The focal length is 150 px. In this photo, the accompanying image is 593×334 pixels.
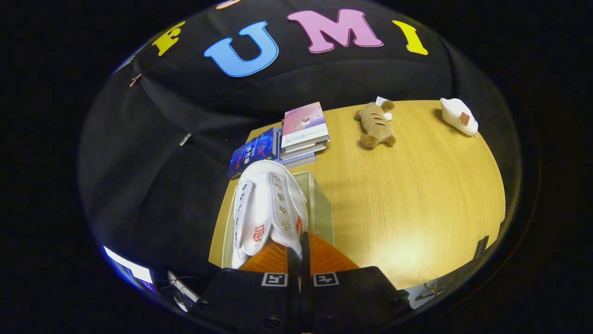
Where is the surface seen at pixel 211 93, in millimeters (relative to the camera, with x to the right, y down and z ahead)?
(-482, -488, 606)

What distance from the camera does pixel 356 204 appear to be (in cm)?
37.6

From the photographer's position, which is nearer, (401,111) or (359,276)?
(359,276)

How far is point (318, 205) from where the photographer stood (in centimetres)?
26.2

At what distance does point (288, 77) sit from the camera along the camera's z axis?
552mm

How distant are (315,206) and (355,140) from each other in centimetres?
35.9

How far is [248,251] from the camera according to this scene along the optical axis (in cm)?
10.7

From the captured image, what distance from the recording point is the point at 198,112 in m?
0.706

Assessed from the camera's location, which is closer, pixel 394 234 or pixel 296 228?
pixel 296 228

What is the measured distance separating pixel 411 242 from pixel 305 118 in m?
0.556

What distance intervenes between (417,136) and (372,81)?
1.209 feet

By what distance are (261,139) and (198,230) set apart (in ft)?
2.426

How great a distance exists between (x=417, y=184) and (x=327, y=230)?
0.280m

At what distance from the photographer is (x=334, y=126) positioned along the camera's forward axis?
584mm

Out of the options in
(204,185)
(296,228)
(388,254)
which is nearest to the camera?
(296,228)

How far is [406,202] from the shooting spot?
313 mm

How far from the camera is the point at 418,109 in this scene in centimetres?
44.7

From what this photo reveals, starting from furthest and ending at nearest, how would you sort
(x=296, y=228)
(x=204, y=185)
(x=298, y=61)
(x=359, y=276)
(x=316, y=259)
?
(x=204, y=185) > (x=298, y=61) > (x=296, y=228) > (x=316, y=259) > (x=359, y=276)

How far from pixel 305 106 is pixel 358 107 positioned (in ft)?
0.813

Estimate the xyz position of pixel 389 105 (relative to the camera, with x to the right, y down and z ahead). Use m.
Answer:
(0.325, -0.285, 0.435)

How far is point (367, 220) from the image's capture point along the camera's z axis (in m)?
0.339

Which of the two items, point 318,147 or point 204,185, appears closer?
point 318,147

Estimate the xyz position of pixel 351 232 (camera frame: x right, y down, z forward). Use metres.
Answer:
(0.126, 0.170, 0.338)
